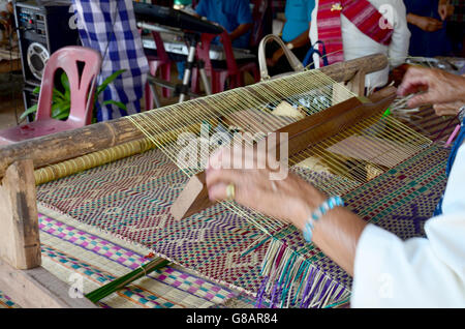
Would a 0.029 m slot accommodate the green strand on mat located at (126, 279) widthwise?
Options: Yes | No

Yes

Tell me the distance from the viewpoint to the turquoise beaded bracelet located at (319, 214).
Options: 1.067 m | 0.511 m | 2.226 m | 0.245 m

1.067 m

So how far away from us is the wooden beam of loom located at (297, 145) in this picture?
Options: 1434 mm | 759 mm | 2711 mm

1434 mm

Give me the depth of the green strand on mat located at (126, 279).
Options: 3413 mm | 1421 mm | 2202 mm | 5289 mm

1421 mm

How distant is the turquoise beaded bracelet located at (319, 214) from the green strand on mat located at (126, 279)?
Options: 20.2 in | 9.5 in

20.2 in

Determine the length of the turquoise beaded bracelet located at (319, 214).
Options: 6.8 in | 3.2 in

3.2 in

